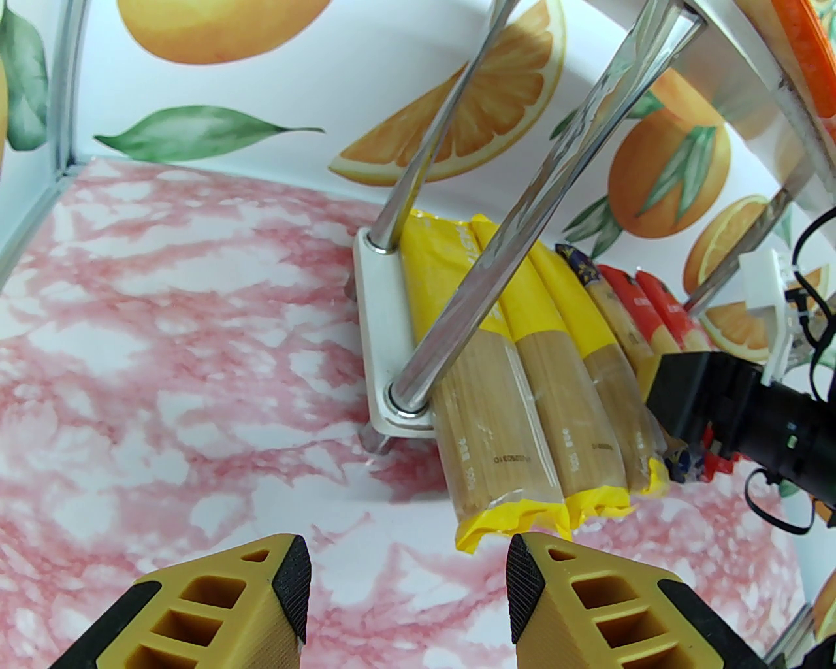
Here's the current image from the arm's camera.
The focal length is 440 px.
- To get the tool pointing straight at the chrome leg @ x=666, y=26, which way do I go and by how much in cm? A rough figure will do.
- right by 10 centimetres and up by 13 centimetres
- how far do I still have to push forward to be even with the chrome leg @ x=666, y=26
(in cm) A rough figure will do.
- 7 centimetres
